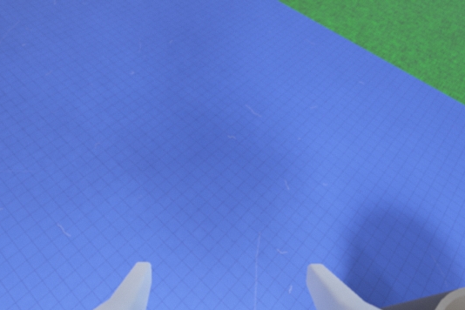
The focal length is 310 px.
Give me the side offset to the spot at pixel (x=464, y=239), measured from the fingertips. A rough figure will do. The horizontal offset in the image from the tool tip to the spot at pixel (x=464, y=239) is 22 cm to the right.
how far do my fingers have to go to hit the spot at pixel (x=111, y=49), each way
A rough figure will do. The end effector reaches the spot at pixel (x=111, y=49) with its fingertips after moving 12 cm to the left, 11 cm up and 27 cm forward.
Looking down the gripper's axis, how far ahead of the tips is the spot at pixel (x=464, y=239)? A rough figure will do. Along the tool axis, the spot at pixel (x=464, y=239) sits beyond the tool tip by 14 cm.
